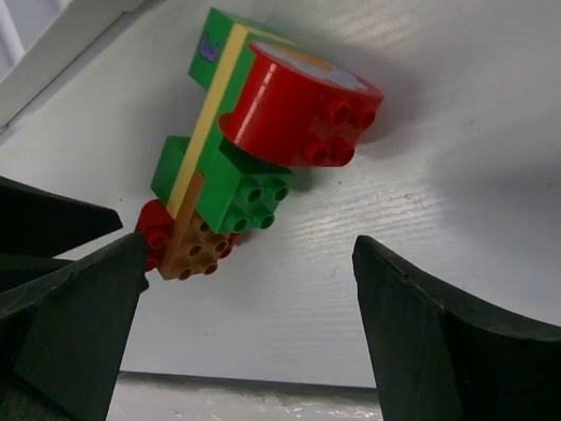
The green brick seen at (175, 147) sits 0.078 m from the gripper's fingertips.
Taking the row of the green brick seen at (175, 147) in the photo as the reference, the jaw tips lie below it.
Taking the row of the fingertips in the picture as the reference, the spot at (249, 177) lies above it.
